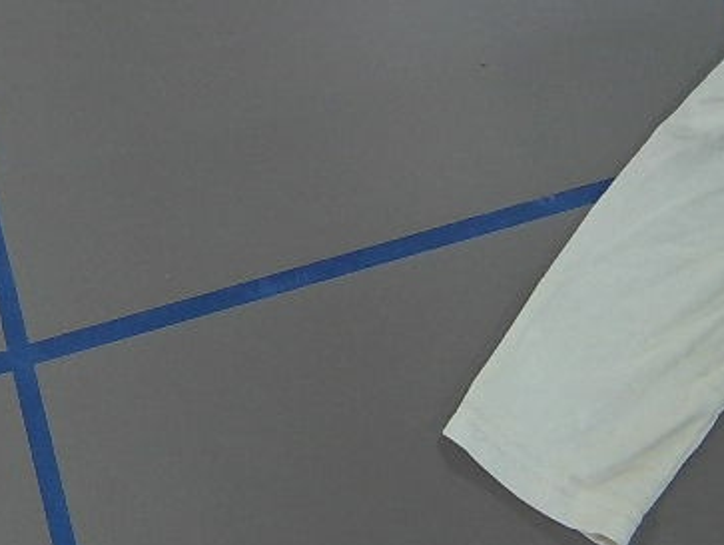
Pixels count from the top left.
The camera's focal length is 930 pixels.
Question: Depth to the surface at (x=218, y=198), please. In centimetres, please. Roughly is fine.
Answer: 45 centimetres

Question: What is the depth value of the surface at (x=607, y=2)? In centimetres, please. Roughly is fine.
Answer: 50 centimetres

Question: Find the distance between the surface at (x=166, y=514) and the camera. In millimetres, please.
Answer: 423 millimetres

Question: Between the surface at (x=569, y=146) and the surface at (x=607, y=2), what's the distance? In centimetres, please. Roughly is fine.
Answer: 8 centimetres

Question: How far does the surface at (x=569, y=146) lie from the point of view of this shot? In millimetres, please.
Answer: 479 millimetres

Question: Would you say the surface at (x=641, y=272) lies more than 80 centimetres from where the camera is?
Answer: Nope

